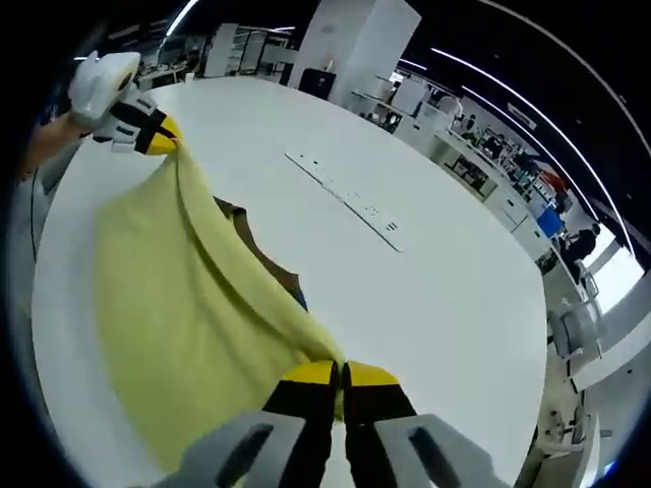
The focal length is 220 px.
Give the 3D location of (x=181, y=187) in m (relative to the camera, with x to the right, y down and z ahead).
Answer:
(-0.173, -0.082, 0.187)

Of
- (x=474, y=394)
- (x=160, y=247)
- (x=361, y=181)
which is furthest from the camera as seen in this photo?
(x=361, y=181)

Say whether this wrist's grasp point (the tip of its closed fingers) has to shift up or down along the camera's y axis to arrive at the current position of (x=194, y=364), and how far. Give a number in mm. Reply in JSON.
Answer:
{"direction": "down", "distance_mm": 26}

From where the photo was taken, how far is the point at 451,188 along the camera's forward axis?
0.60 metres

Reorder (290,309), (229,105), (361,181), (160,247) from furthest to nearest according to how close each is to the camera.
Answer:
(229,105), (361,181), (160,247), (290,309)

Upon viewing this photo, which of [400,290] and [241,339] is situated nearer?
[241,339]

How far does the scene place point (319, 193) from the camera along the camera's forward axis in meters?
0.33

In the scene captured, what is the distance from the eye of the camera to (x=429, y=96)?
1.64 metres

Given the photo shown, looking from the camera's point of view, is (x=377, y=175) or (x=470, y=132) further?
(x=470, y=132)

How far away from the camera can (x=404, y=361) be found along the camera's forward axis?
0.20m

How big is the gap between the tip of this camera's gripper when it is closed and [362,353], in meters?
0.08

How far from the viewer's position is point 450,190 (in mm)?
583

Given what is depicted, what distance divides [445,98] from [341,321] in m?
4.52

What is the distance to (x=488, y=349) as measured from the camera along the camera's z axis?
0.805 ft

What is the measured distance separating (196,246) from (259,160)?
0.24m

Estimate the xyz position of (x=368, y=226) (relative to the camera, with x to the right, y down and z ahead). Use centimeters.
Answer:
(5.0, -5.2, 32.0)

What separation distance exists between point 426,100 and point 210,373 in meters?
2.58

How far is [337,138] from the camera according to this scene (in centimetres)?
52.9

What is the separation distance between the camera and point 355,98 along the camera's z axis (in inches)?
81.62

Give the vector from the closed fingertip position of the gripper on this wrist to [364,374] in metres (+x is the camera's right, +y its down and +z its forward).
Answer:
(0.003, -0.001, -0.036)

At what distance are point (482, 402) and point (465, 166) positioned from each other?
15.842ft

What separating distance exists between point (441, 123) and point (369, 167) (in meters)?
1.96

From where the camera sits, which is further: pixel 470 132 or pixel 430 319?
pixel 470 132

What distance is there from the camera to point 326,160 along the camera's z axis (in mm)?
414

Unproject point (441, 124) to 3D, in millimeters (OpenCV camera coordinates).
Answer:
(1090, -1393, 1682)

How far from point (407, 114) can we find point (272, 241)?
2.24 metres

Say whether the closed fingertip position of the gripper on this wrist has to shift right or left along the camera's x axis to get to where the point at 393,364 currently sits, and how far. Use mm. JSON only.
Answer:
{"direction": "right", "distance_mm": 47}
